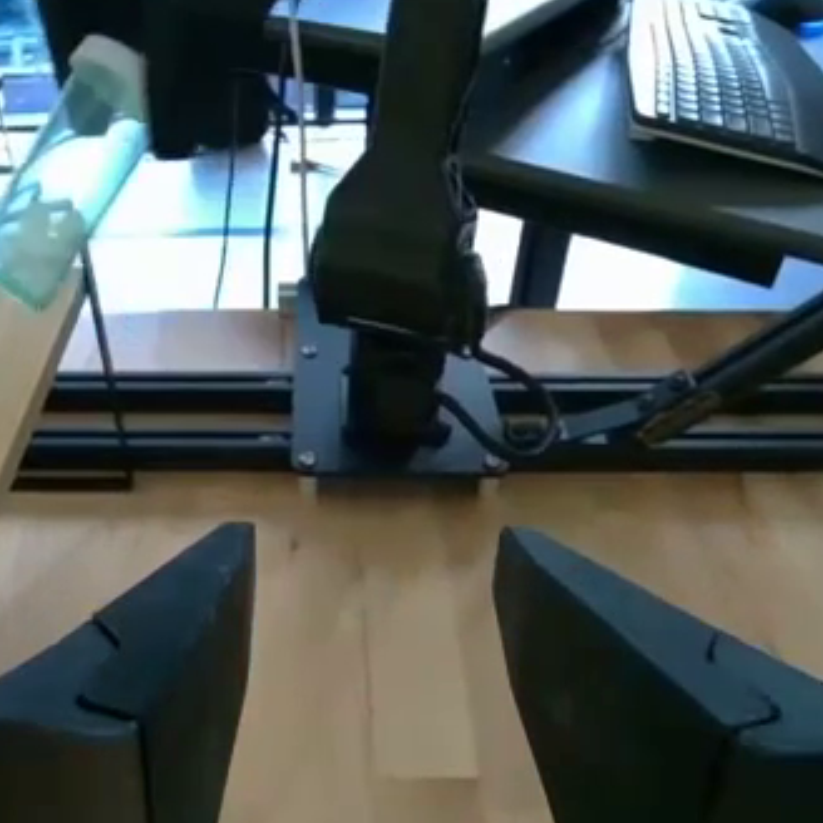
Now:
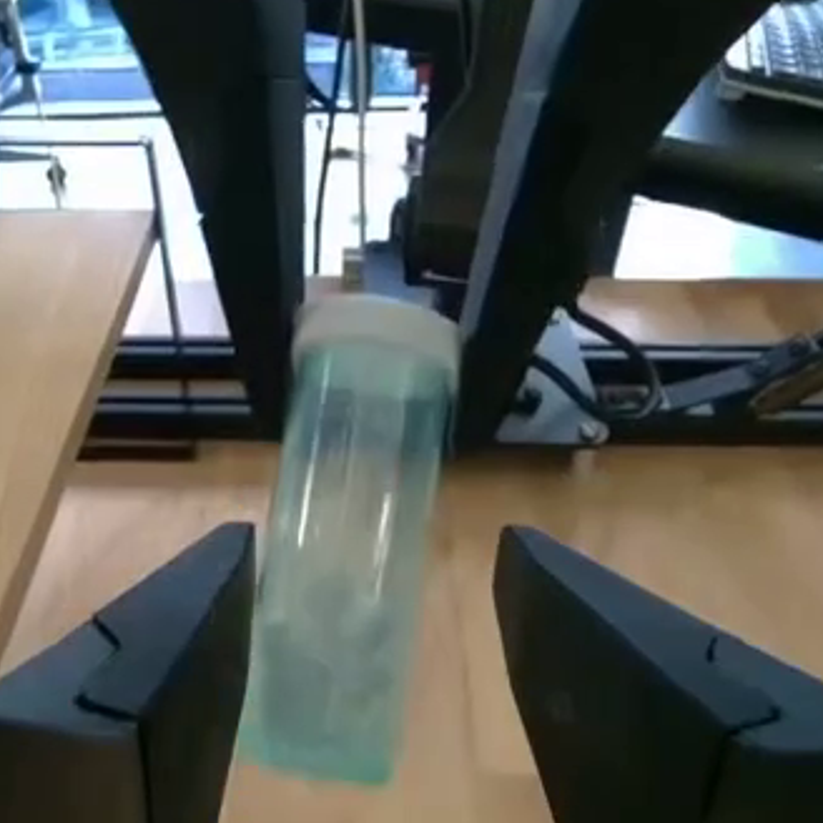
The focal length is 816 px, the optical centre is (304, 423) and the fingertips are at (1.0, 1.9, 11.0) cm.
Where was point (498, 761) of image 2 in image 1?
[394, 768]
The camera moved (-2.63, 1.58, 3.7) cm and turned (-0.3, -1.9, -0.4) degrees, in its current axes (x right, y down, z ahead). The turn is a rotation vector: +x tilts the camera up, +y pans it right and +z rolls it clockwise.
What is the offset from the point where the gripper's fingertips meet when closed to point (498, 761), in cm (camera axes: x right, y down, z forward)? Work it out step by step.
In image 1: (394, 768)
Lens distortion: small
With the camera's turn undone = (394, 768) rotated by (0.3, 1.9, 0.4) degrees = (419, 765)
Disparity in x = 419 - 498 = -79 px
Pixels from centre = 419 - 304 = 115 px
Depth = (focal length × move right - pixels from centre × move ahead) / disparity = (816 × (-2.63) - 115 × 3.7) / (-79) = (-2146.08 - 425.5) / (-79) = -2571.58 / (-79) = 32.6 cm
Right of the camera ≈ 7.8 cm
Down from the camera ≈ 13.7 cm
Offset = (right, down, depth) - fingertips = (7.8, 13.7, 32.6) - (1.0, 1.9, 11.0) = (6.8, 11.8, 21.6) cm
Between the fingers? no
